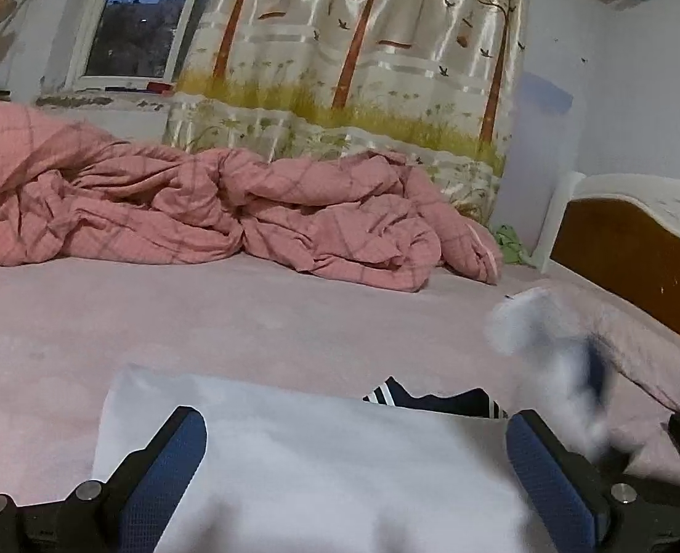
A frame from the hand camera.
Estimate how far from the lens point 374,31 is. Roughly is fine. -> Roughly 114 cm
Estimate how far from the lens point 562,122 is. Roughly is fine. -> Roughly 135 cm
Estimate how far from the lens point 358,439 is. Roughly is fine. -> Roughly 29 cm
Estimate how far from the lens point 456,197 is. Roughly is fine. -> Roughly 124 cm
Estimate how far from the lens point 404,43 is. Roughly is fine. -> Roughly 110 cm
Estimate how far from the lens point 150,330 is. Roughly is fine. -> Roughly 42 cm
